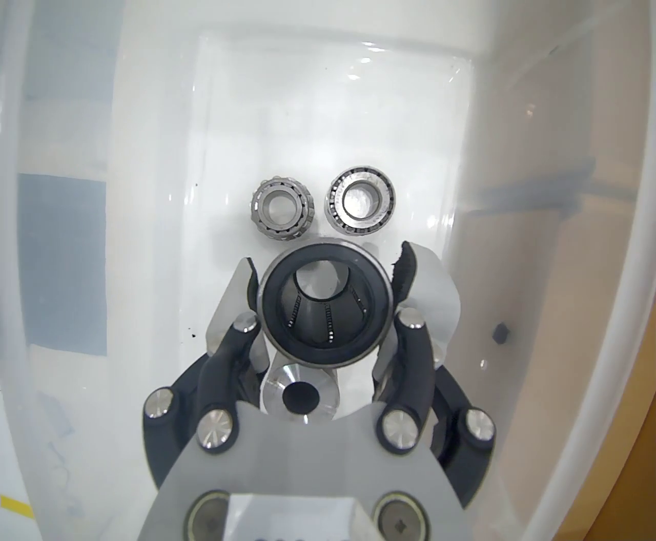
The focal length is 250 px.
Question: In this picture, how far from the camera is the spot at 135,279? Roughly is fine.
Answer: Somewhere near 16 cm.

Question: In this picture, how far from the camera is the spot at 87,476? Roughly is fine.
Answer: Somewhere near 19 cm.

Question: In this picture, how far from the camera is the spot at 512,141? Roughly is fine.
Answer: Somewhere near 11 cm.

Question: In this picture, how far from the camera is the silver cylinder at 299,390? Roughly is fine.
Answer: Somewhere near 12 cm.

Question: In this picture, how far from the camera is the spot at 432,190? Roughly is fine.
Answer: Somewhere near 15 cm.

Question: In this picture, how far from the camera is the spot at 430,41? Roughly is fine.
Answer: Somewhere near 13 cm.

